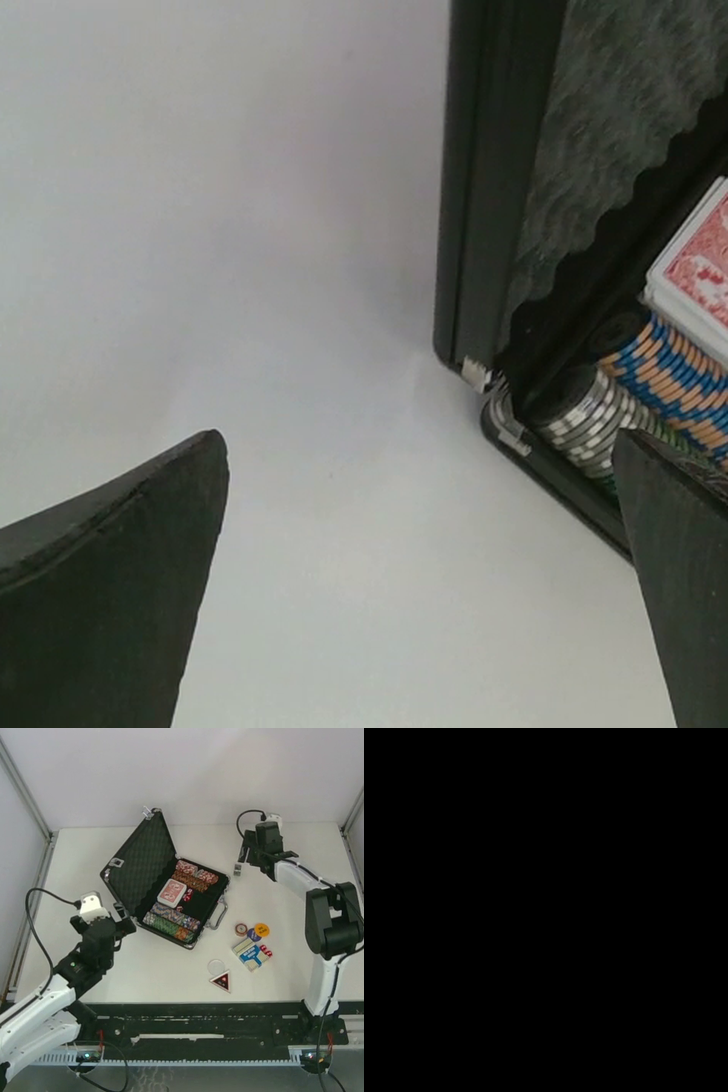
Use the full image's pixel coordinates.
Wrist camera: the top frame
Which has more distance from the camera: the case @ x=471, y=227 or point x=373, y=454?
point x=373, y=454
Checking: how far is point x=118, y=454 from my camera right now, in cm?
~28.0 centimetres
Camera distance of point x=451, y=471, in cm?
~29.2 centimetres
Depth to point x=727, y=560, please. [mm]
~89 millimetres
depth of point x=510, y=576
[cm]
~27.9 centimetres
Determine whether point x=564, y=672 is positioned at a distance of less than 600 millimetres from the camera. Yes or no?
yes
